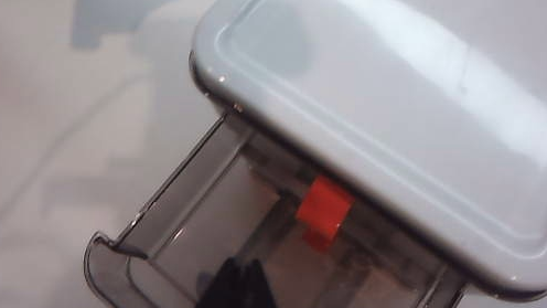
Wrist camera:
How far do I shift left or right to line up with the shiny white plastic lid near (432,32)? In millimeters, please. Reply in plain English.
For the shiny white plastic lid near (432,32): 55 mm to the right.
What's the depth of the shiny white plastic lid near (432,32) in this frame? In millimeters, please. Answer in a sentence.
I'd estimate 170 mm.
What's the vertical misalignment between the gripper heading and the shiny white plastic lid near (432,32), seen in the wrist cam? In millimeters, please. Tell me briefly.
Approximately 8 mm up.
